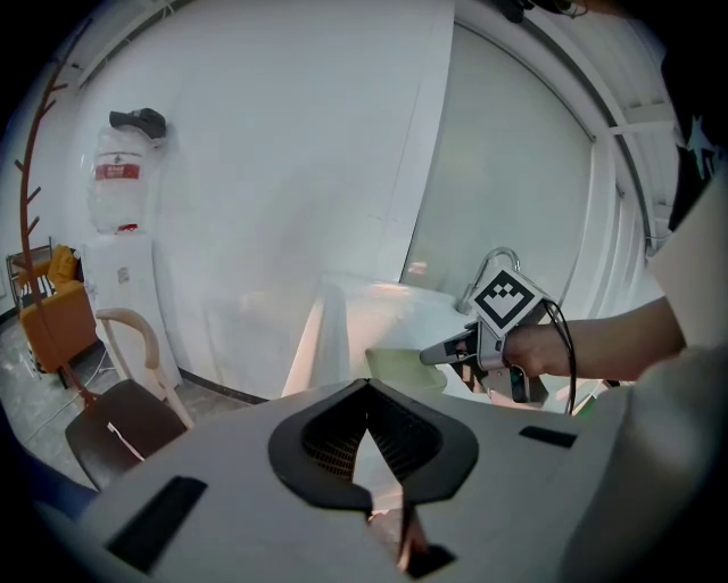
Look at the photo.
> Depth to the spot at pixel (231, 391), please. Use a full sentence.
The estimated depth of the spot at pixel (231, 391) from the camera is 73 cm.
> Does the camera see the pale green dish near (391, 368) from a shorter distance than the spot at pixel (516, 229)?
Yes
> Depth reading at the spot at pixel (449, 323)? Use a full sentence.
The spot at pixel (449, 323) has a depth from the camera of 52 cm.
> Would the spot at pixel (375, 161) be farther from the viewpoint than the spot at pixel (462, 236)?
No
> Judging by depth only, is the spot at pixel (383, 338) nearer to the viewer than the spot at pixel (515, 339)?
No
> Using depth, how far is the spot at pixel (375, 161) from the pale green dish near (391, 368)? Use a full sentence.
Between the spot at pixel (375, 161) and the pale green dish near (391, 368), the distance is 56 cm.
